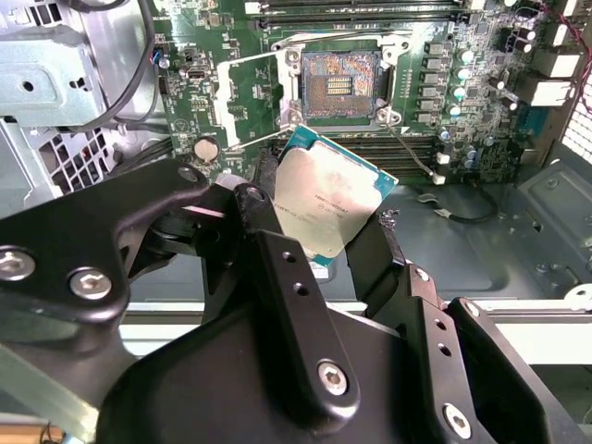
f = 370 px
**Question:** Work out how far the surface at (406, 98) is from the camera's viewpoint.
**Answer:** 29 centimeters

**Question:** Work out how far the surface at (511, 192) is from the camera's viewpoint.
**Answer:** 29 centimeters

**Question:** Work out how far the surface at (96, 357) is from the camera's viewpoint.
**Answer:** 6 centimeters

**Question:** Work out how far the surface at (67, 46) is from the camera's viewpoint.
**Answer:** 20 centimeters

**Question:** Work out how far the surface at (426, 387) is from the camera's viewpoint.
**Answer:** 7 centimeters

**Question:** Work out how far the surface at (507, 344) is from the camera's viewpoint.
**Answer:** 10 centimeters

